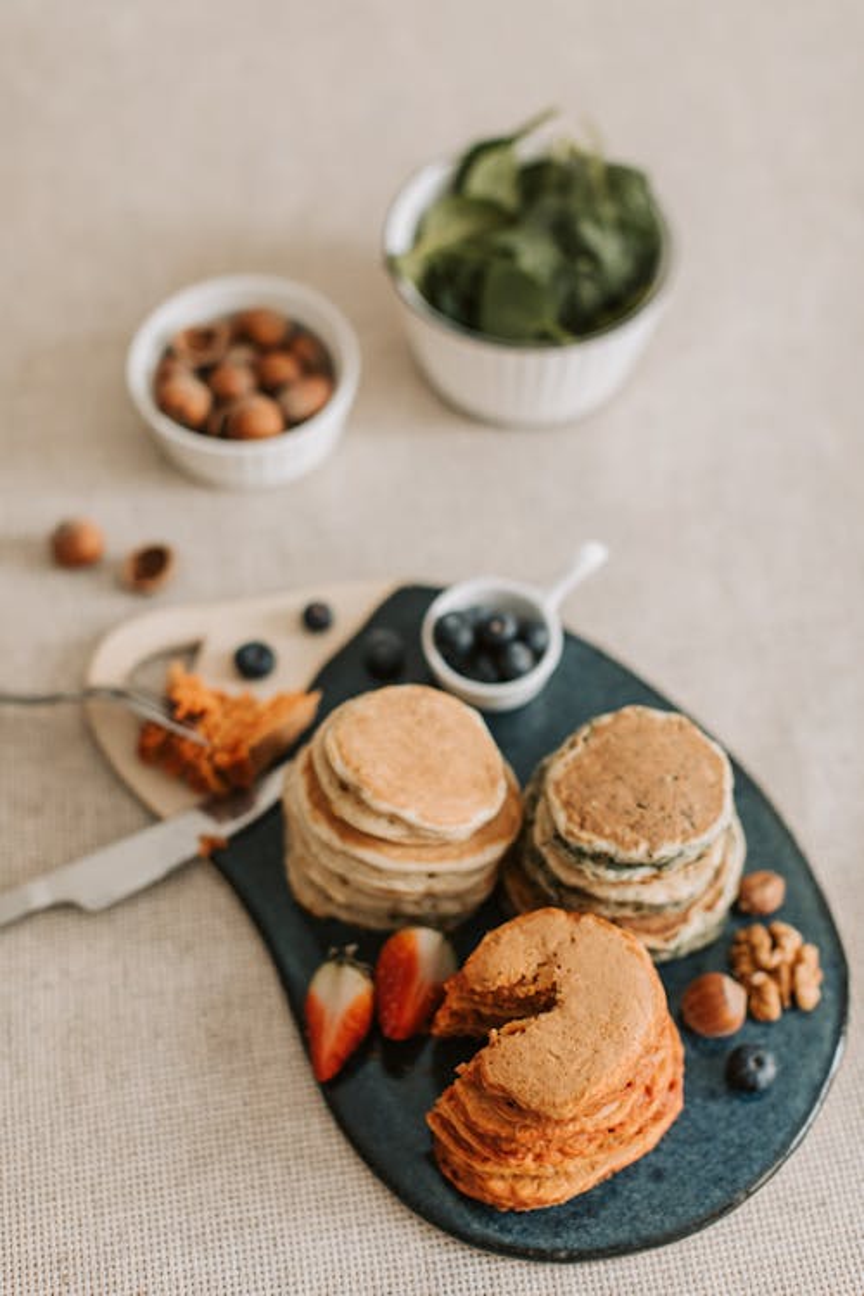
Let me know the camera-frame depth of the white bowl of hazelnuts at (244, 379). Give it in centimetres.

The distance from the camera to the white bowl of hazelnuts at (244, 379) is 75.2 centimetres.

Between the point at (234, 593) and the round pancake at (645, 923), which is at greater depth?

Given the point at (234, 593) and the round pancake at (645, 923), the farther one from the lens is the point at (234, 593).

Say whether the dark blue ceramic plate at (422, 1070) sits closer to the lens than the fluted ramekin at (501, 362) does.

yes

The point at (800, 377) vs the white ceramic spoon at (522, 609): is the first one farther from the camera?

yes

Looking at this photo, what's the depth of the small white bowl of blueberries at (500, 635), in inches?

From where the picture was taken, the small white bowl of blueberries at (500, 635) is about 26.9 inches away.

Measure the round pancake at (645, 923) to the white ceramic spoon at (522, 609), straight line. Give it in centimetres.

Measured point to point, the round pancake at (645, 923) and the white ceramic spoon at (522, 609) are 12.8 centimetres apart.

